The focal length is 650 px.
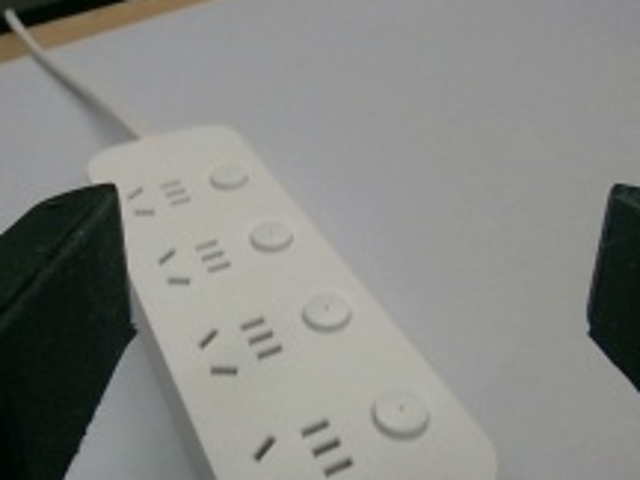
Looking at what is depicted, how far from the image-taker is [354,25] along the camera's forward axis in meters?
0.472

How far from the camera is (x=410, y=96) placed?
38.4 cm

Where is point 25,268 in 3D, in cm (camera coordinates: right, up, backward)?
(-3.7, -0.4, -8.0)

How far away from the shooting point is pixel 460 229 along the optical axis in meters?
0.285

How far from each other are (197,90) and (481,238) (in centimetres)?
20.5

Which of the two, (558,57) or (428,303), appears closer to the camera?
(428,303)

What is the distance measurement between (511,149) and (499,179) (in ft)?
0.097

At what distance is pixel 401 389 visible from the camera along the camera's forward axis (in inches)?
7.15

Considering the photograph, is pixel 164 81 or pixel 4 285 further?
pixel 164 81

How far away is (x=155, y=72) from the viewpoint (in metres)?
0.413

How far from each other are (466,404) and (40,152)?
252 mm

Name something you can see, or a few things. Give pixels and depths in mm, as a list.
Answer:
- strip (294, 342): 195 mm

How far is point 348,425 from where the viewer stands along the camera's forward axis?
173 mm

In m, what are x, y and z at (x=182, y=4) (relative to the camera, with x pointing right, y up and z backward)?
(-0.112, 0.191, -0.525)

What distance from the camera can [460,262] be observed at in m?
0.268

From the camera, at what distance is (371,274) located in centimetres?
26.3

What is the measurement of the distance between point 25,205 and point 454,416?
8.74 inches

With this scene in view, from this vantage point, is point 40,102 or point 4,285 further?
point 40,102
